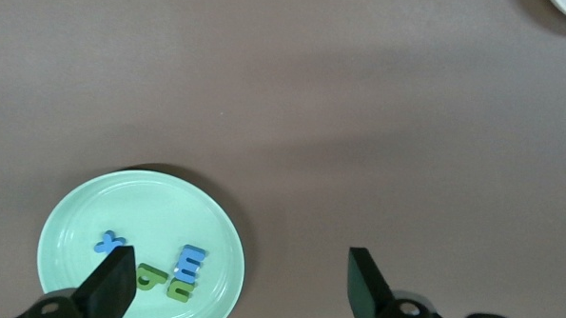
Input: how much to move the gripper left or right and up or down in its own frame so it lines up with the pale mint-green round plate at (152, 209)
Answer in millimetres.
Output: Left by 103 mm, then down by 37 mm.
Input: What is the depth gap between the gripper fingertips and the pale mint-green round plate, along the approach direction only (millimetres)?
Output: 203 mm.
